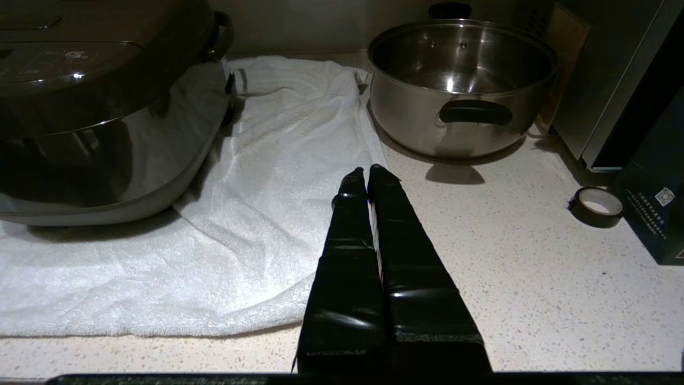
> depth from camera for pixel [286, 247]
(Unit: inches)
15.1 in.
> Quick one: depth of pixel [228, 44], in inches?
18.7 in.
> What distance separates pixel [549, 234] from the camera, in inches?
15.9 in.
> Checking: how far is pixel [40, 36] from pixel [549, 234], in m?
0.563 m.
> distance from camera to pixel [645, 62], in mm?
350 mm.
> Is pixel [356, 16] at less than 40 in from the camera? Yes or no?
Yes.
